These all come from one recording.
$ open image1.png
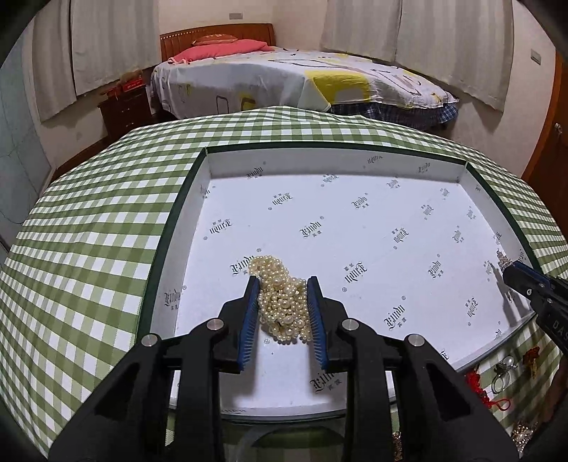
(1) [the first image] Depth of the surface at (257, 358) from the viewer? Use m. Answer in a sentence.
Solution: The camera is 0.106 metres from the surface at (257, 358).
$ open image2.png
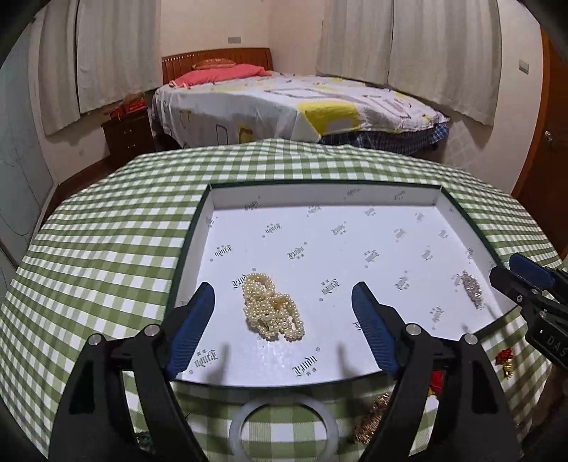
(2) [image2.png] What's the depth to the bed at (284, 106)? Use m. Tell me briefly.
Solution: Approximately 0.476 metres.
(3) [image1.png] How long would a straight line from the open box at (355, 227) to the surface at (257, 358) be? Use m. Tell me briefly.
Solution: Somewhere around 0.122 metres.
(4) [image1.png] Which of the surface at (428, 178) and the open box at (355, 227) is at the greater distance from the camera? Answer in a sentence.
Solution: I think the surface at (428, 178).
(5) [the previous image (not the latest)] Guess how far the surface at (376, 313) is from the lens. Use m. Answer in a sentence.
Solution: I'd estimate 0.123 metres.
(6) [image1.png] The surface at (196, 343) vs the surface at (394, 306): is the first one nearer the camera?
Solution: yes
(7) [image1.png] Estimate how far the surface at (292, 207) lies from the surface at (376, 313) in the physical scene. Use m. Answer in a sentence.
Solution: My estimate is 0.108 metres.
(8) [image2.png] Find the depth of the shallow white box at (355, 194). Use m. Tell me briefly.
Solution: 0.265 metres or so.
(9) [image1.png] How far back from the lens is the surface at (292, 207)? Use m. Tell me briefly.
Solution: 0.186 metres from the camera.
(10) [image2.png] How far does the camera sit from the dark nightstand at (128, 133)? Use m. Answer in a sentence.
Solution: The depth is 1.431 metres.
